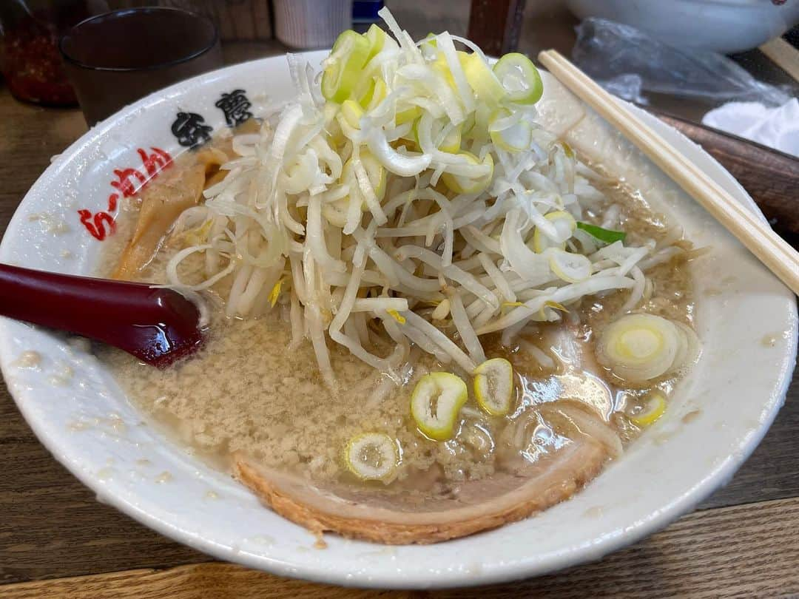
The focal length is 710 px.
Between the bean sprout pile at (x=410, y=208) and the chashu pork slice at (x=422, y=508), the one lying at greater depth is the bean sprout pile.
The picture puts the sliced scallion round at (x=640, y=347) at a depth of 19.7 cm.
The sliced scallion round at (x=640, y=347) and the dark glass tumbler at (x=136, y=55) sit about 24.2 cm from each other.
